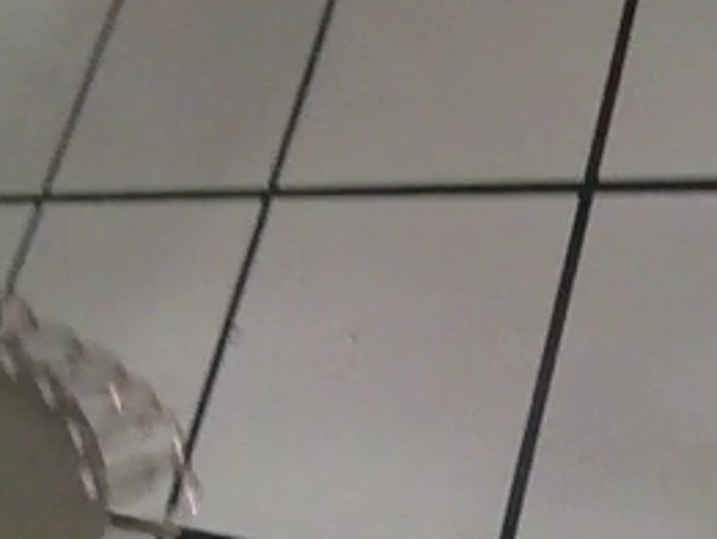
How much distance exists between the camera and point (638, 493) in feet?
0.723

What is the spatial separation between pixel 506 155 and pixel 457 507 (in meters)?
0.092

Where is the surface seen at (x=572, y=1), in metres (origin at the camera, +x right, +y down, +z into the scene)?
(0.057, -0.070, 0.291)

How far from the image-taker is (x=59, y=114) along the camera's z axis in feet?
1.297

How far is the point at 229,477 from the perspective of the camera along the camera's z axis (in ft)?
0.924

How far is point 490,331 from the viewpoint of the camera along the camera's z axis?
0.259m

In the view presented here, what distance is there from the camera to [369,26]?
32.9 centimetres

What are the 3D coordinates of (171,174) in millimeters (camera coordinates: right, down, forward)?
(-57, -29, 348)

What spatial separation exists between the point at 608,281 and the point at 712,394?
0.039m

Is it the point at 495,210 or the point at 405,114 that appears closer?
the point at 495,210

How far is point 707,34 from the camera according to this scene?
0.263 meters

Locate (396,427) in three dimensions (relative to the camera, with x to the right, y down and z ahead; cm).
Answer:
(0.9, 3.8, 26.0)

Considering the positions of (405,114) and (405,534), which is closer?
(405,534)

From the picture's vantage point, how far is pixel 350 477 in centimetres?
26.1

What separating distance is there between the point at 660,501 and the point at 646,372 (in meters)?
0.030

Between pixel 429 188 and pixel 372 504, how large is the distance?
86 mm

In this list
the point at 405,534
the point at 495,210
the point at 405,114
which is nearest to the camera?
the point at 405,534

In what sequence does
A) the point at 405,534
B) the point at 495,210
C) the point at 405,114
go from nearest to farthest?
the point at 405,534, the point at 495,210, the point at 405,114

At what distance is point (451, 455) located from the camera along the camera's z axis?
24.9 cm

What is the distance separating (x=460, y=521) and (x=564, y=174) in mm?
89

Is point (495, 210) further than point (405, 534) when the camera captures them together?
Yes

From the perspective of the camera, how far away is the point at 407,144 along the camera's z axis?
0.984 ft

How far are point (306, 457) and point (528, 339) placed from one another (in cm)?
6.4
